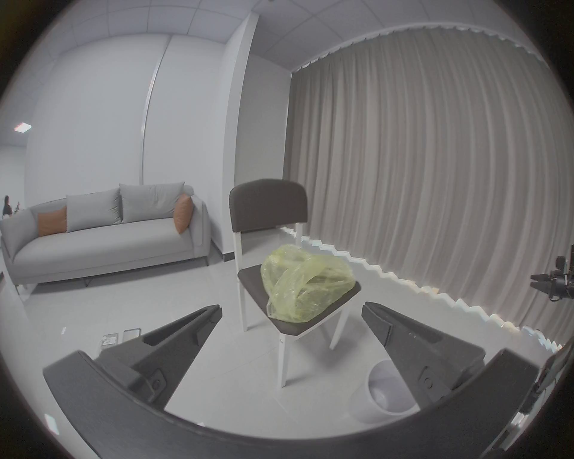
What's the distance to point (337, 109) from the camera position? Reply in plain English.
From where the picture was taken, point (337, 109) is about 156.5cm away.

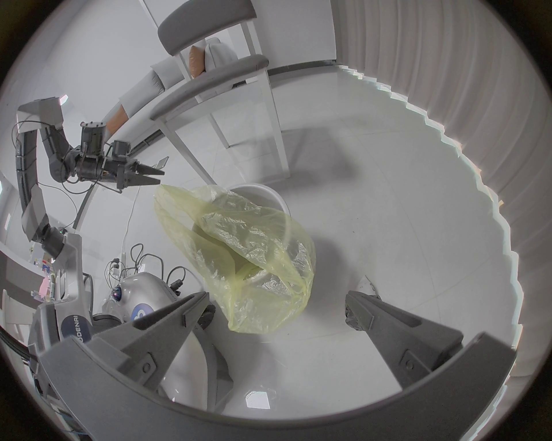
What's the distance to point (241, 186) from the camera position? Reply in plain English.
From where the picture was taken, point (241, 186) is about 33.8cm away.

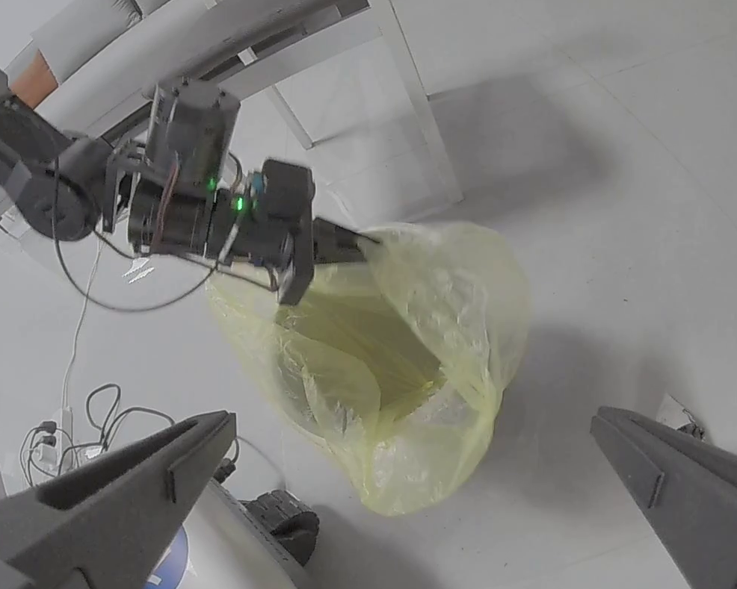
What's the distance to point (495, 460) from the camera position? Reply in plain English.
From where the picture was taken, point (495, 460) is about 47.9cm away.

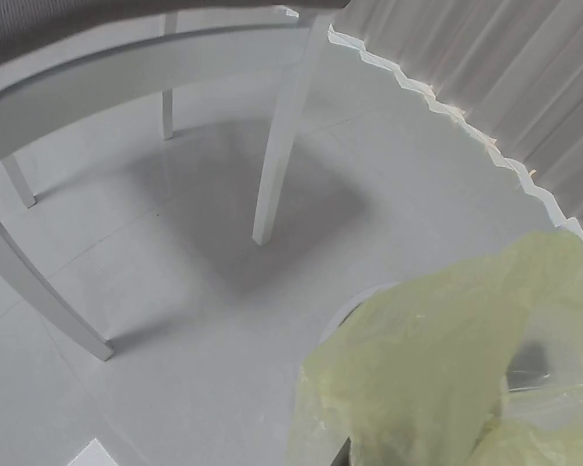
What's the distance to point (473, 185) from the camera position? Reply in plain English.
From where the picture was taken, point (473, 185) is about 89.4cm away.

